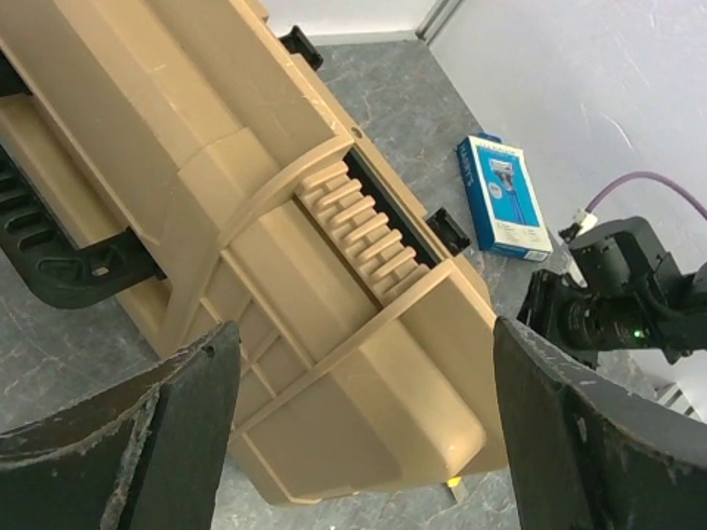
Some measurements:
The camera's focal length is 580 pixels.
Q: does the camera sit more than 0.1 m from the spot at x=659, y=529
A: no
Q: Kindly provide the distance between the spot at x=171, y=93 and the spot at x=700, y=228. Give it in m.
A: approx. 0.803 m
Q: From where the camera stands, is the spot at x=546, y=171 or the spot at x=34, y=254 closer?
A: the spot at x=34, y=254
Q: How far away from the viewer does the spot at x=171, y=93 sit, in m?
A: approx. 0.206 m
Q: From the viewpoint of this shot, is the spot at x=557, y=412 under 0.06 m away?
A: no
